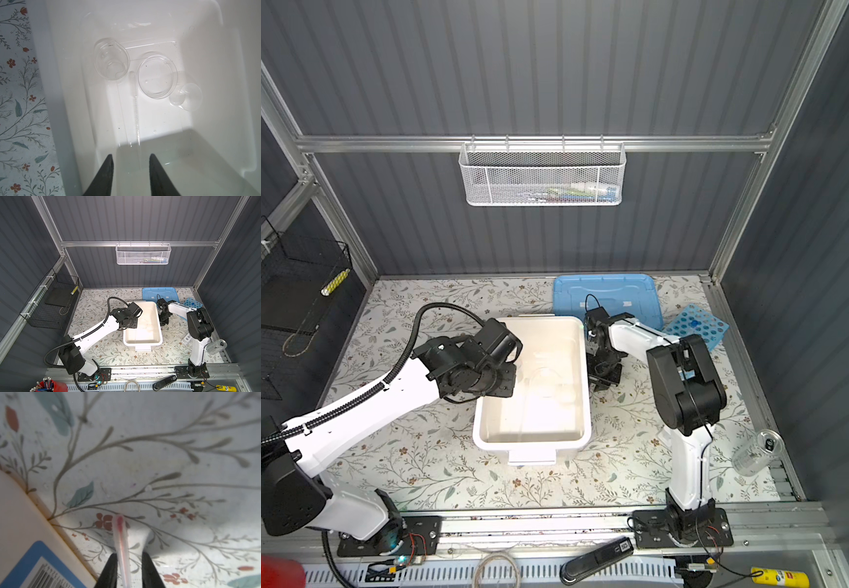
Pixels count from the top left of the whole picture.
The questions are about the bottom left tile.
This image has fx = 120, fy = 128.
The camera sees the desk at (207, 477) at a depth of 0.05 m.
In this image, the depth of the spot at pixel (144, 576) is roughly 0.08 m.
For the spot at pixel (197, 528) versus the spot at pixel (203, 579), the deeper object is the spot at pixel (203, 579).
